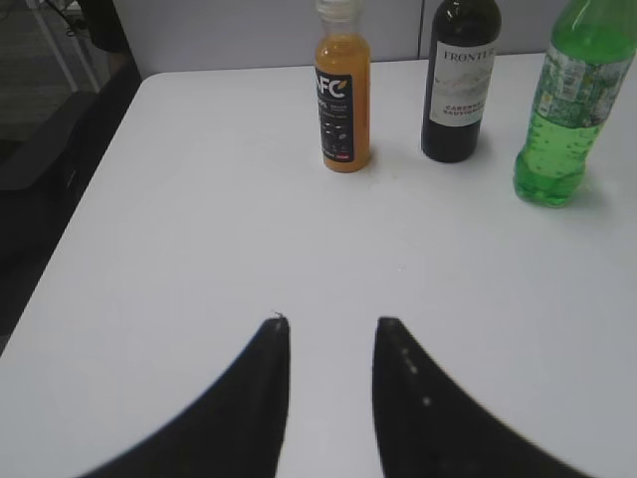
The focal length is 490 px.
proximity winner the small orange juice bottle near <344, 95> vs point <238, 374>:
Point <238, 374>
depth of point <179, 270>:
44.9 cm
point <528, 34> vs point <49, 428> closest:
Point <49, 428>
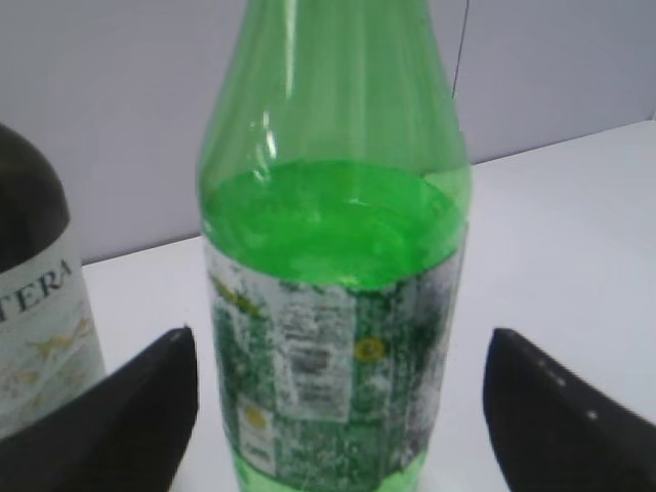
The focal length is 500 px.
proximity winner point <527, 313> vs point <47, 429>:
Point <47, 429>
depth of point <174, 132>:
37.6 cm
point <610, 213> vs point <566, 468> closest:
Point <566, 468>
